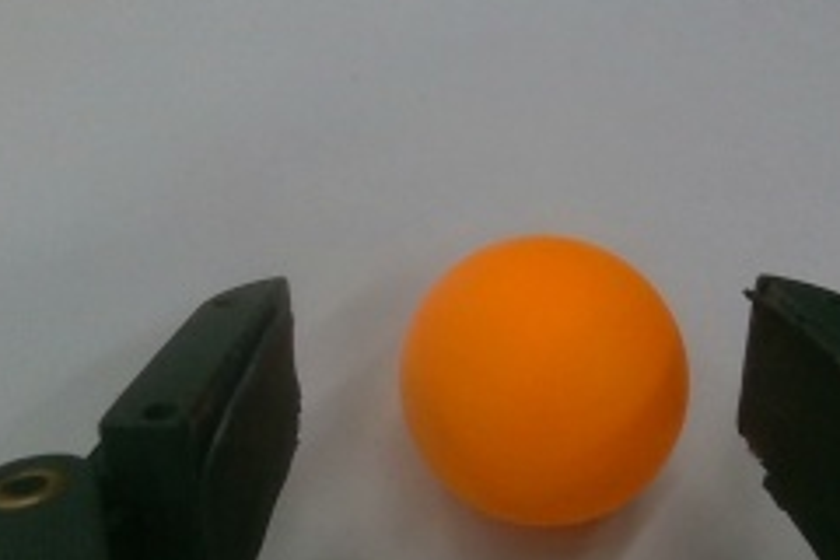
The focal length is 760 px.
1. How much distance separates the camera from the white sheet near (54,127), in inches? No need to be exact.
6 inches.
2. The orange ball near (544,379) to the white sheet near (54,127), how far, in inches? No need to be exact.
5 inches.
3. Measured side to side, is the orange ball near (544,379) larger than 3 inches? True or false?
False.
